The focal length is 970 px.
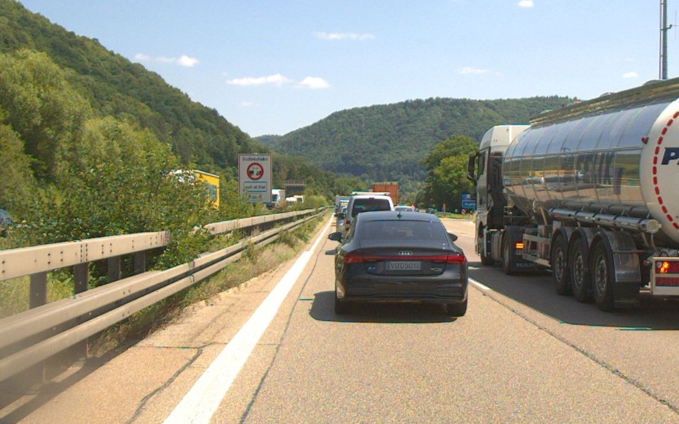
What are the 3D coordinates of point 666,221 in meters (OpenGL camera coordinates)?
(4.23, -0.11, -12.39)

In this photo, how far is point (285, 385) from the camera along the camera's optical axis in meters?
8.31

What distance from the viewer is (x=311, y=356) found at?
9981 mm

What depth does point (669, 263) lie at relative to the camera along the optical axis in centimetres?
1189

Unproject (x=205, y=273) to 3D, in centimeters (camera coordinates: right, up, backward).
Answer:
(-195, -85, -1418)

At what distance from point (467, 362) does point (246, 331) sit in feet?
10.7

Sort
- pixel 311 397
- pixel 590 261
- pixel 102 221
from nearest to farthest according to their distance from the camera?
pixel 311 397 < pixel 102 221 < pixel 590 261

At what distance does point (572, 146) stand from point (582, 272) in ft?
8.44

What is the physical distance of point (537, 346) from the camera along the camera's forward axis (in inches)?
425

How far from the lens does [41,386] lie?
7.94 metres

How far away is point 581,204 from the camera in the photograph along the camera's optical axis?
17139 mm

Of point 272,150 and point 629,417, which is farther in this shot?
point 272,150

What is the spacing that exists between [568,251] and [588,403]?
9334 mm

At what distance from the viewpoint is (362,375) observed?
8965 millimetres

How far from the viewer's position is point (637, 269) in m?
13.8

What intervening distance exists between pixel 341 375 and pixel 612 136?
7.85 meters

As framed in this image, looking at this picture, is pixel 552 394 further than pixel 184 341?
No

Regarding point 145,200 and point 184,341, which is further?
point 145,200

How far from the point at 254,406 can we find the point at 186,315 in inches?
209

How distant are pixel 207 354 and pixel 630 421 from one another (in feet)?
15.2

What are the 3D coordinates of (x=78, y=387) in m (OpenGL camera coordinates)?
(-2.18, -1.40, -8.19)

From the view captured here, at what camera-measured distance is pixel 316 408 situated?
743 cm

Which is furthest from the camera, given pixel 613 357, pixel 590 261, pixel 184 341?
pixel 590 261
